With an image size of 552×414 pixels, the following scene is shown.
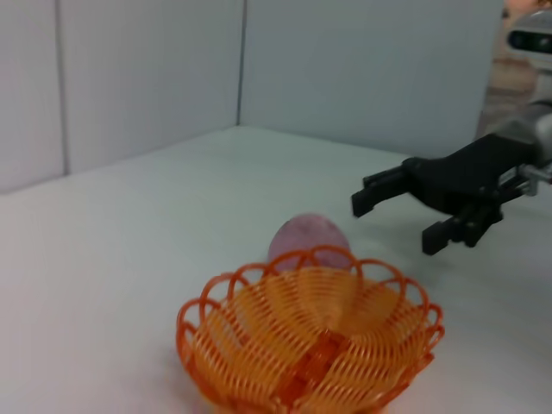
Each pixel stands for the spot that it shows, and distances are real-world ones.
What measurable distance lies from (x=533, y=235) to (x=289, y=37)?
0.438 metres

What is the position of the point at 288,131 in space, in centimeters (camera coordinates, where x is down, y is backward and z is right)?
(-12.1, -81.5, 2.9)

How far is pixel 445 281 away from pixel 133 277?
0.231 meters

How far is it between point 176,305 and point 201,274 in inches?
1.74

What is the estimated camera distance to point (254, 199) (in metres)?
0.527

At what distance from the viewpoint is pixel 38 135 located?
478 mm

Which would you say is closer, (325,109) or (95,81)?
(95,81)

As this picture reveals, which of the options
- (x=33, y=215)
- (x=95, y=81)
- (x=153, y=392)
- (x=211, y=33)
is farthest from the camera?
(x=211, y=33)

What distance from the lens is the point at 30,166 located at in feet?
1.574

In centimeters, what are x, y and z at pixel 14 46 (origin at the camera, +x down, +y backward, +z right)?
(-13.3, -43.0, -20.7)

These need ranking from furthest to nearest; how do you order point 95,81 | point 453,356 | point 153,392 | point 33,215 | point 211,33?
1. point 211,33
2. point 95,81
3. point 33,215
4. point 453,356
5. point 153,392

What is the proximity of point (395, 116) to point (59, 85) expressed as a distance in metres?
0.460

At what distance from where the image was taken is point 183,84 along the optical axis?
0.664 meters

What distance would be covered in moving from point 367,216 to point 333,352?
0.246 metres

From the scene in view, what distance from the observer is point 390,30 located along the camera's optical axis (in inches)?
28.23

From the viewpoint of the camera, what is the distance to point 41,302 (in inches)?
12.73

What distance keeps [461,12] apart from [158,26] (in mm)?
384

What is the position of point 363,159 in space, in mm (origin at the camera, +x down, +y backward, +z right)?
(-67, -710, 126)

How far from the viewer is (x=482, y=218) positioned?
0.359 metres

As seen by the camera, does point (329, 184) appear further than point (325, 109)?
No

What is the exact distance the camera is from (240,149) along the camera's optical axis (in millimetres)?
701

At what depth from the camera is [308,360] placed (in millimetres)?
284

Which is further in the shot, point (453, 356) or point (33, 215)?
point (33, 215)
